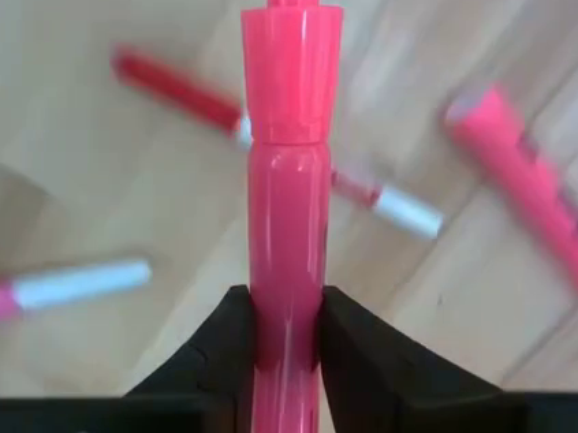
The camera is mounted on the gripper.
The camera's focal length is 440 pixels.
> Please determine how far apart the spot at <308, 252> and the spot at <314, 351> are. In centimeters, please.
2.3
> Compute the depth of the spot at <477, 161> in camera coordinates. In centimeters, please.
18.5
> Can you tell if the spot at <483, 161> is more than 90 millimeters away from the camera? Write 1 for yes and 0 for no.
1
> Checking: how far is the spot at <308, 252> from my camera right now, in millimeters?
91
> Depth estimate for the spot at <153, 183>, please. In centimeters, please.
16.5
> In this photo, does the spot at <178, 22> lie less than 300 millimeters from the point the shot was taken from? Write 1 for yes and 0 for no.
1
